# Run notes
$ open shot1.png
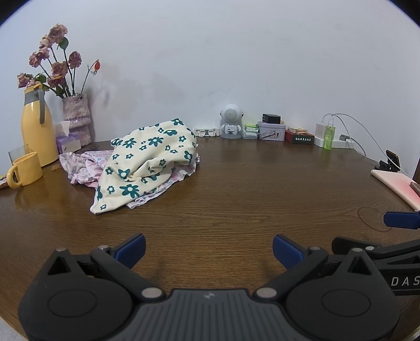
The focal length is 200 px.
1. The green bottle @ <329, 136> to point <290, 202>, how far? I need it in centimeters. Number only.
49.1
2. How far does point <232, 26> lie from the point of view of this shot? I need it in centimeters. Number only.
55.8
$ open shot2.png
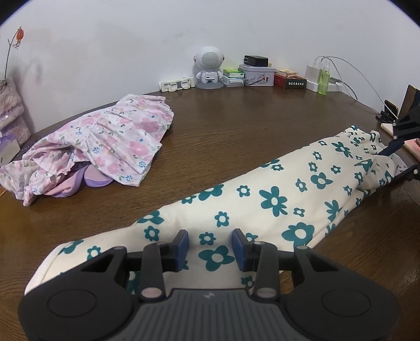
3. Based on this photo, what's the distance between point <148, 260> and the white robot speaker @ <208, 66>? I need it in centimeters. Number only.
55.4
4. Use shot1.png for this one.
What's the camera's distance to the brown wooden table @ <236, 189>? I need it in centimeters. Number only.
35.5
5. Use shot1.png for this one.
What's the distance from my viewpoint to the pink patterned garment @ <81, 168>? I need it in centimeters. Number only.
37.4
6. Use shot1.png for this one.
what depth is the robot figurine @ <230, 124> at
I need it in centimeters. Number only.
70.9
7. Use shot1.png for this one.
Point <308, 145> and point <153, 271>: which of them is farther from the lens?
point <308, 145>
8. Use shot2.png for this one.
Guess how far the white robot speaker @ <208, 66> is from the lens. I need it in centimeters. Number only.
48.2
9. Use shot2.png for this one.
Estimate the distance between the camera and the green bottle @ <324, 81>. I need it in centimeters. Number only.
50.4
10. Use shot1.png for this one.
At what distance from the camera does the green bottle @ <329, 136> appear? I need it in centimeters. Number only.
62.2
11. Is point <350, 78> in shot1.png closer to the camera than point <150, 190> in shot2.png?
No.
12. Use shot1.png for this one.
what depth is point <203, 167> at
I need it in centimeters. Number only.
45.1
